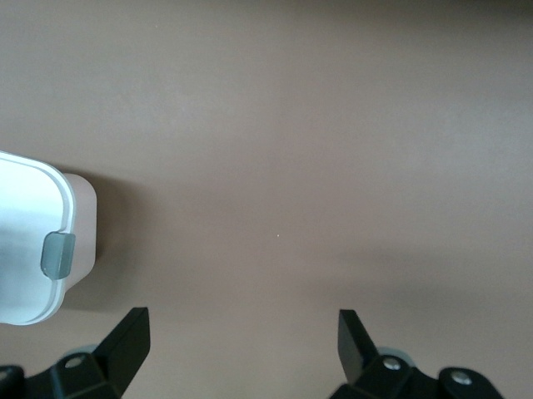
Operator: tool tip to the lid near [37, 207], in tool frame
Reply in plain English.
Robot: Should be 12 inches to the left, 1 inch up and 11 inches forward.
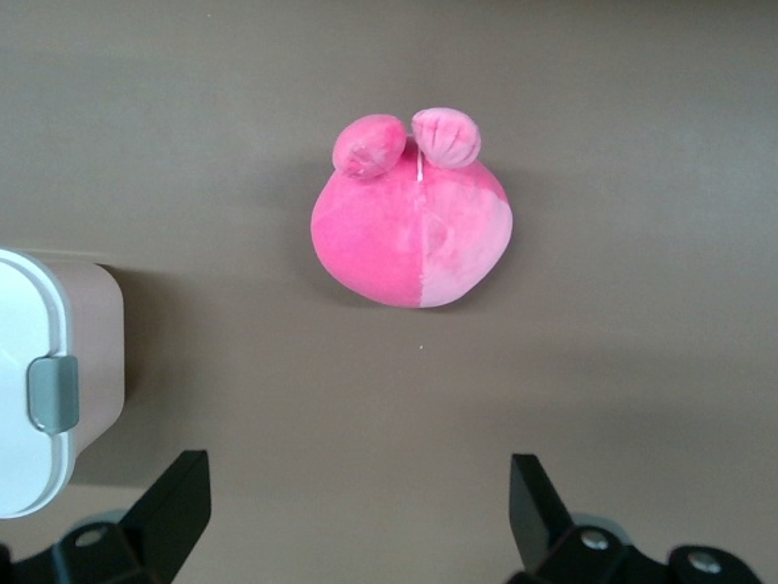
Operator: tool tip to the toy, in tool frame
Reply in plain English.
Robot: Should be 1 inch to the right, 3 inches up and 10 inches forward.
